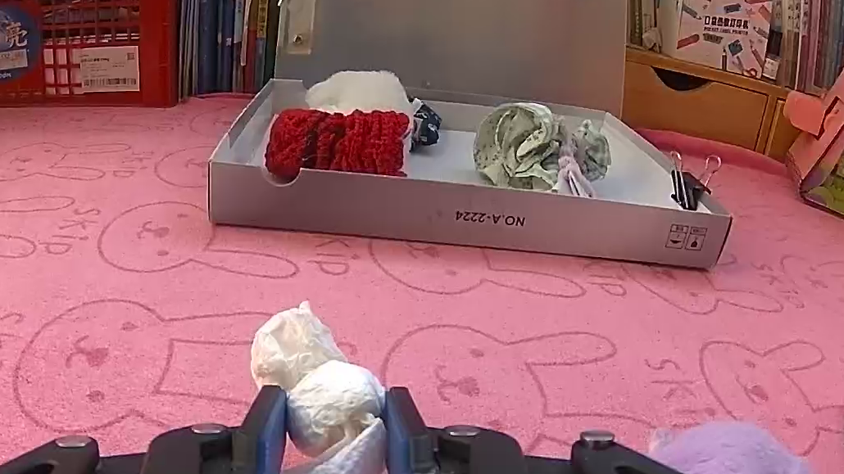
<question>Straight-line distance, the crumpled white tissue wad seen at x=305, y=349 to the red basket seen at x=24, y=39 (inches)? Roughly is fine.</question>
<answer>~20 inches.</answer>
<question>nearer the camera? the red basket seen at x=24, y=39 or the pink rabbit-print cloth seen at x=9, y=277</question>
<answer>The pink rabbit-print cloth.</answer>
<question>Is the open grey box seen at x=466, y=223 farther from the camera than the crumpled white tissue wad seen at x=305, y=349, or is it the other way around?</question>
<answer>The open grey box.</answer>
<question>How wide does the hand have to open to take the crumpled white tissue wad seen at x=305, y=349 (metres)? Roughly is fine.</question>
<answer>~0.02 metres.</answer>
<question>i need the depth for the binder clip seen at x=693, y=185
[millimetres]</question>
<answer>~340 millimetres.</answer>
